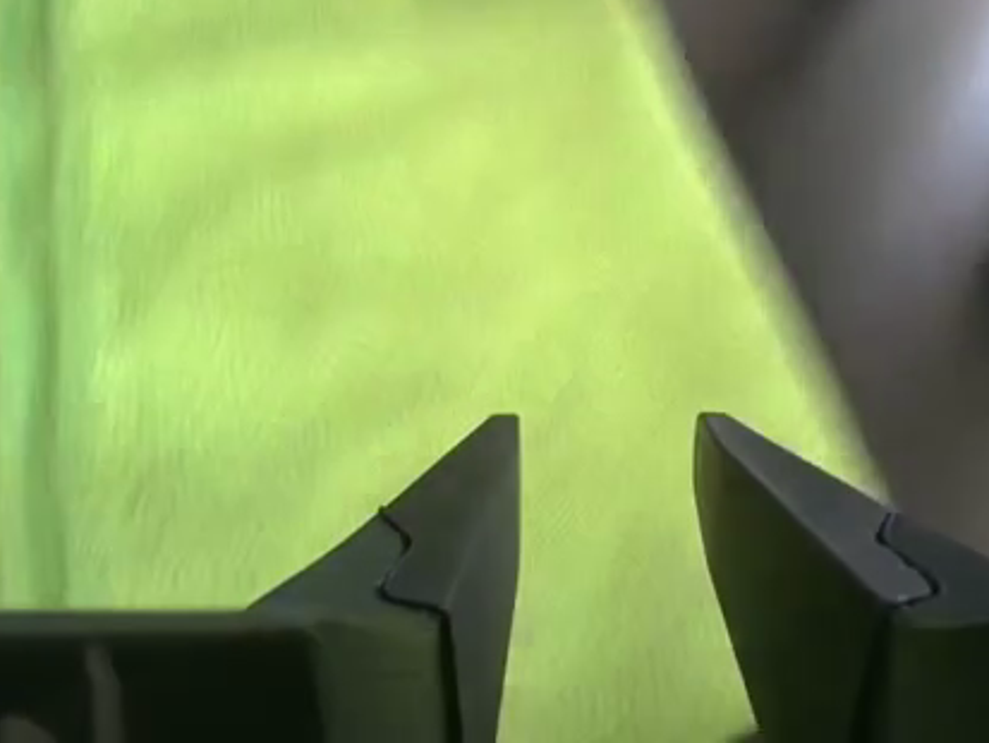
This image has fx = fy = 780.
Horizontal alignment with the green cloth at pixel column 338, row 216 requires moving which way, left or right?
left
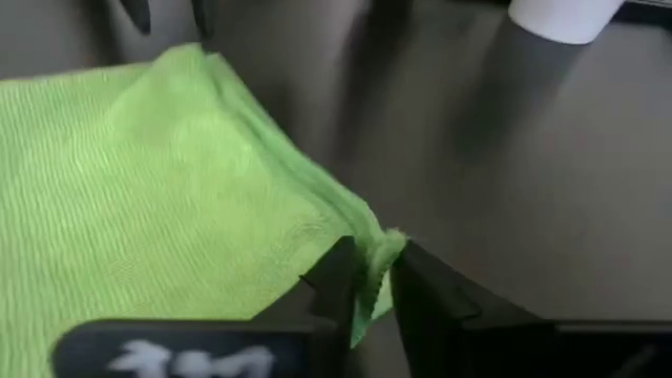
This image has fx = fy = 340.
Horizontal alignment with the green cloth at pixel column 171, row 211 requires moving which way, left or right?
left
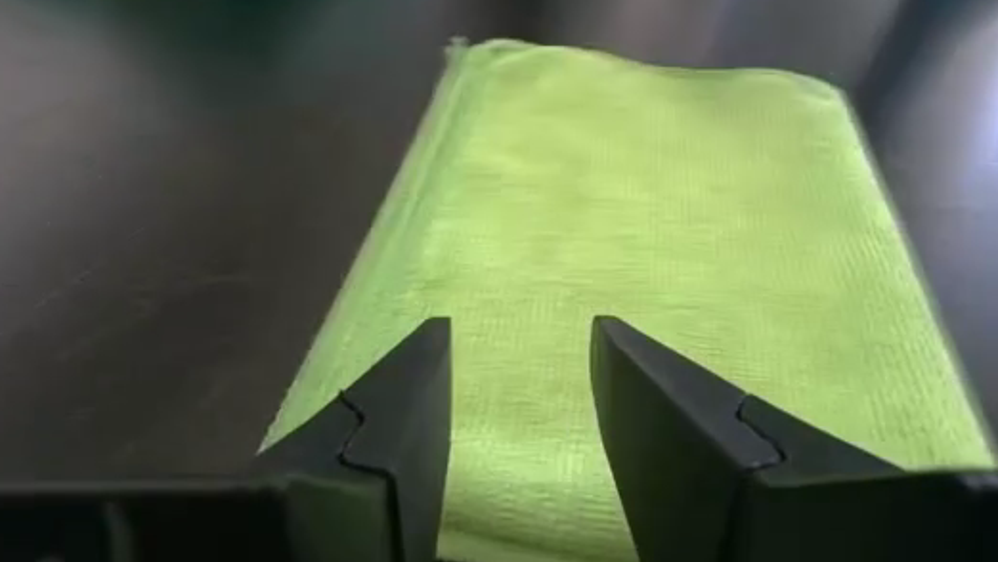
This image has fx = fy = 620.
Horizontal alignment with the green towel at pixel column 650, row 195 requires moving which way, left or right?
right
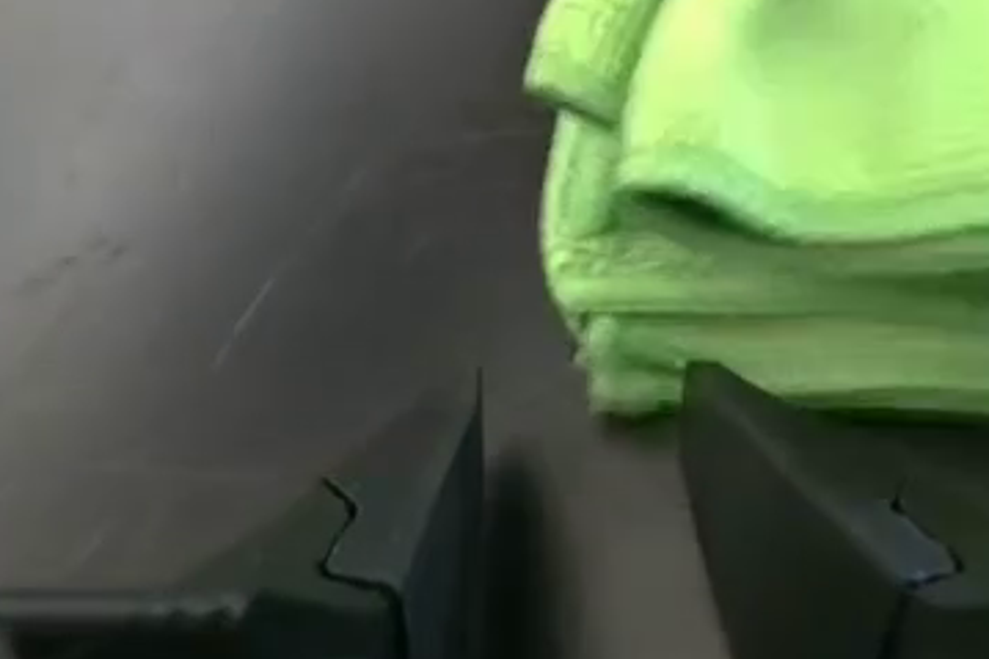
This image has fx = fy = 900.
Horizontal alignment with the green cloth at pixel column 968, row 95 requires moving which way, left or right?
right
